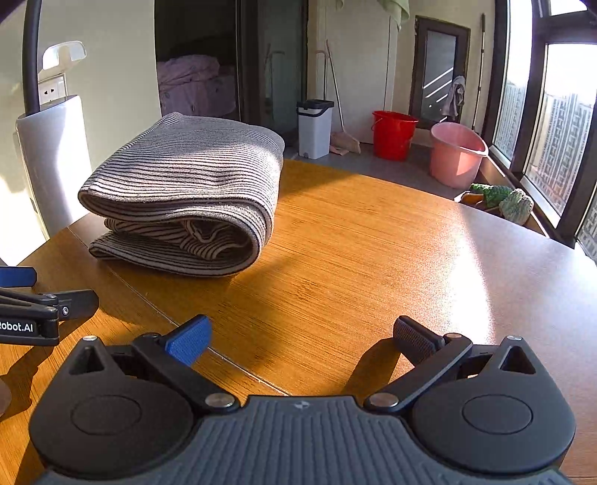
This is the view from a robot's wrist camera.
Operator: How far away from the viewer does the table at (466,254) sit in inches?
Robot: 8.5 inches.
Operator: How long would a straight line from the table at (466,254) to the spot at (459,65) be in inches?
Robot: 88.2 inches.
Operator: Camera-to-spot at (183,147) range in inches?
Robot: 8.5 inches.
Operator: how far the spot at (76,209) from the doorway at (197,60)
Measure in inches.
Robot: 69.1 inches.
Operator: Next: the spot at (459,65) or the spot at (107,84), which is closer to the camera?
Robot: The spot at (107,84).
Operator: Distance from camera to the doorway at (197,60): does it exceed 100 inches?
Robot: No.
